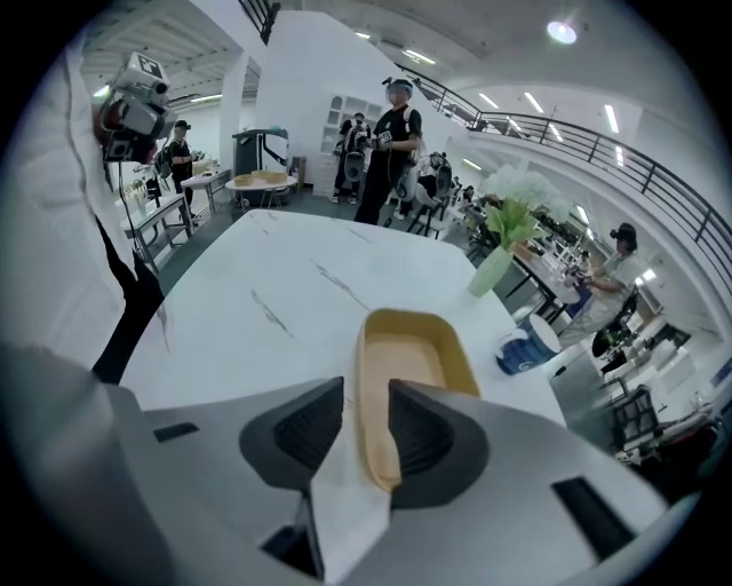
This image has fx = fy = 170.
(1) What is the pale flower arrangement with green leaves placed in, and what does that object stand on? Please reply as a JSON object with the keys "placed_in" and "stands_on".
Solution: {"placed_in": "vase", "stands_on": "table"}
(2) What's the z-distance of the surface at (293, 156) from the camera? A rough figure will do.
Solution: The depth is 238 centimeters.
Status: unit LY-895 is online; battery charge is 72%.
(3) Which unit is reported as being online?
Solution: The unit reported as being online is LY-895.
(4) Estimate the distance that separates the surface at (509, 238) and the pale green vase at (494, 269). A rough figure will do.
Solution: That's roughly 8 centimeters.
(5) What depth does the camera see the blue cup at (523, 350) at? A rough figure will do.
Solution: 19 centimeters from the camera.
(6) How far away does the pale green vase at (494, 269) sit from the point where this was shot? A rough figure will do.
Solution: About 32 centimeters.
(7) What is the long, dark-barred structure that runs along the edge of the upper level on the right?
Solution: A metal railing
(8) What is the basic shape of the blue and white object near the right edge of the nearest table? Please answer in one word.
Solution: Cylindrical
